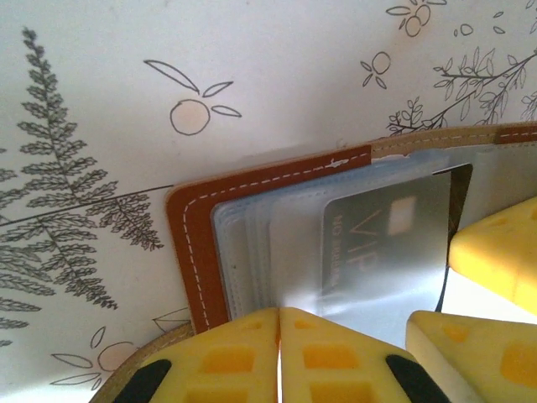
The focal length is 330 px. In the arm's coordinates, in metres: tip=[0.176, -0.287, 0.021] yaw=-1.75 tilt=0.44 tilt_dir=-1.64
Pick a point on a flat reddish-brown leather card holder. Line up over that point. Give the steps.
Flat reddish-brown leather card holder: at (189, 253)
Going straight down, the gripper lands at: (268, 307)
Gap right in the image ≈ -0.021 m
Gap up in the image ≈ 0.026 m
Image right, in the arm's axes = (cos(yaw), sin(yaw)) = (cos(-1.75), sin(-1.75)) = (-0.178, -0.984)
Image up, in the arm's axes = (-sin(yaw), cos(yaw)) = (0.984, -0.178)
Move = gap right × image right + gap up × image up = -0.021 × (-0.178, -0.984) + 0.026 × (0.984, -0.178) = (0.029, 0.016) m
Target = tip + move = (0.176, -0.287) + (0.029, 0.016) = (0.205, -0.271) m
Distance to move = √(0.029² + 0.016²) = 0.033 m
Lined up before the move (within 0.02 m)? 0.033 ≥ 0.02, so no
